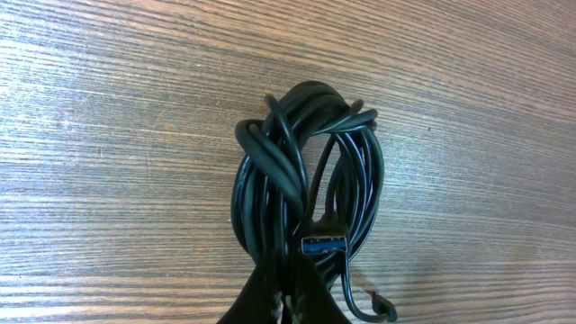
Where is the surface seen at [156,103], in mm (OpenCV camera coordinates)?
(-64, -29, 141)

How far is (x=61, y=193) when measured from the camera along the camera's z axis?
13.3cm

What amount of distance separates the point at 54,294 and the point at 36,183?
54 mm

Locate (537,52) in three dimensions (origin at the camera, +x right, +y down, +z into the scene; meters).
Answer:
(0.187, -0.083, 0.217)

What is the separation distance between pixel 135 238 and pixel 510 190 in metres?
0.263

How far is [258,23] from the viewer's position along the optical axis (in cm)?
15.2

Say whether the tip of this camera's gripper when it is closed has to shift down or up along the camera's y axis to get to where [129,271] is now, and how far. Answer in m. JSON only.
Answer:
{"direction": "down", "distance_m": 0.021}

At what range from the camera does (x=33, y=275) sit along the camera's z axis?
13.3cm

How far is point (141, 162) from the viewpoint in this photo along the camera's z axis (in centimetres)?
14.2

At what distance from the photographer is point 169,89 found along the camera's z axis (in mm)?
142

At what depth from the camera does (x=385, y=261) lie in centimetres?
19.5

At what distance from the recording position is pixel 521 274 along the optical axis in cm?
24.1

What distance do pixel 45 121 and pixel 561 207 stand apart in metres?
0.366

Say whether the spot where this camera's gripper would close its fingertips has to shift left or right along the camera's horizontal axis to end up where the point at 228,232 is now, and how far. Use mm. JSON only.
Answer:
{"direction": "left", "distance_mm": 32}

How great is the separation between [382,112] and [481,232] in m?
0.128

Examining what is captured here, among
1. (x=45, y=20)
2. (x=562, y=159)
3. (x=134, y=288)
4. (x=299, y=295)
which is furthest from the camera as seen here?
(x=562, y=159)

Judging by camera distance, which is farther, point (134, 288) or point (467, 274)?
point (467, 274)

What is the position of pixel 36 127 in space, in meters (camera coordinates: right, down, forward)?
(-0.111, -0.016, 0.127)

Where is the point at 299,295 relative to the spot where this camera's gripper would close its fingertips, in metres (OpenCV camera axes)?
(0.003, -0.004, -0.030)

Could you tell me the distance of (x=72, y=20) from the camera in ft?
0.415

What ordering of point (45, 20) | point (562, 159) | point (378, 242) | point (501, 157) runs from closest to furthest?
point (45, 20)
point (378, 242)
point (501, 157)
point (562, 159)

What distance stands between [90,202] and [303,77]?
124 millimetres

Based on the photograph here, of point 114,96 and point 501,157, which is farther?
point 501,157

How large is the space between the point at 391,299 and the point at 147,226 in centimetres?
16.4

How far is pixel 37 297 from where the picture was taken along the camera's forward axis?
0.134 metres

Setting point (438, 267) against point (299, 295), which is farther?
point (438, 267)

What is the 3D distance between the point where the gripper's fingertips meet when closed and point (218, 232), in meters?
0.072
